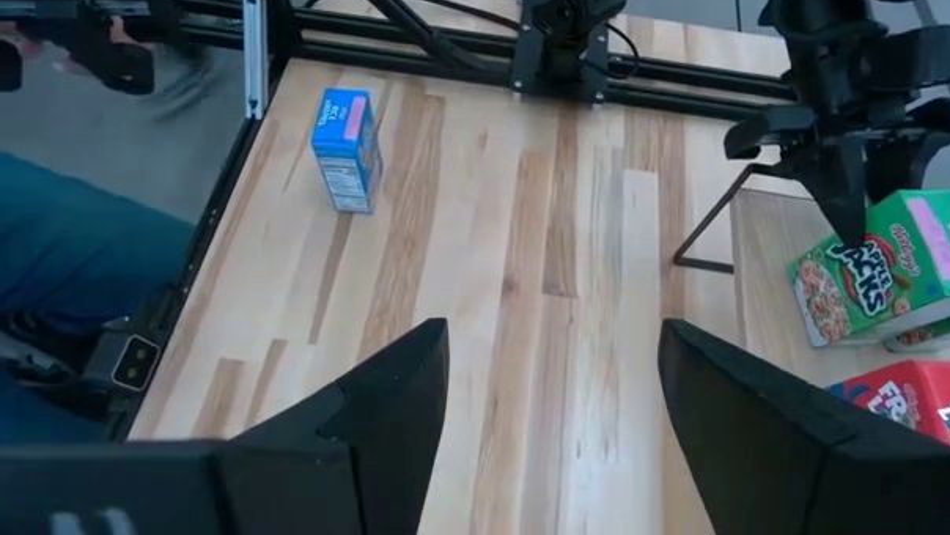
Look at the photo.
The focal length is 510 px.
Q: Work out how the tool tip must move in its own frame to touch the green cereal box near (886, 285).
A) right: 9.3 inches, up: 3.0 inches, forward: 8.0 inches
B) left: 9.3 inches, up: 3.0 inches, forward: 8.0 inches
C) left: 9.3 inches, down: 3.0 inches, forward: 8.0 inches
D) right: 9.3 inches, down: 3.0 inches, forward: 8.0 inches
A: D
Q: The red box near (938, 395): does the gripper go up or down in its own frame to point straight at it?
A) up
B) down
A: B
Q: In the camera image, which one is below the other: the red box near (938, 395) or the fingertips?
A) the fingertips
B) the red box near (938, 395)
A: B
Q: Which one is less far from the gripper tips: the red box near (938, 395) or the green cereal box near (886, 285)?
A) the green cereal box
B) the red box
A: B
